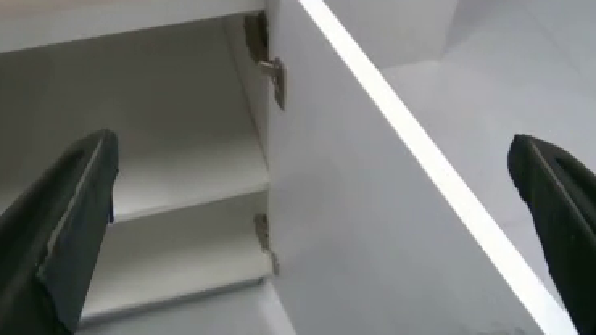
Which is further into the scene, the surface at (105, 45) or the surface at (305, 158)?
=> The surface at (105, 45)
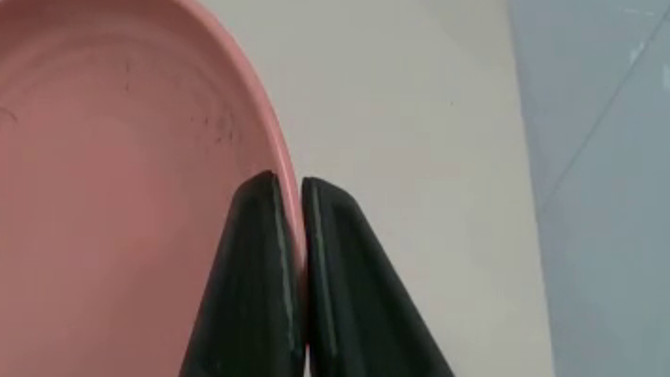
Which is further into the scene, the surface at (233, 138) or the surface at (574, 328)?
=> The surface at (574, 328)
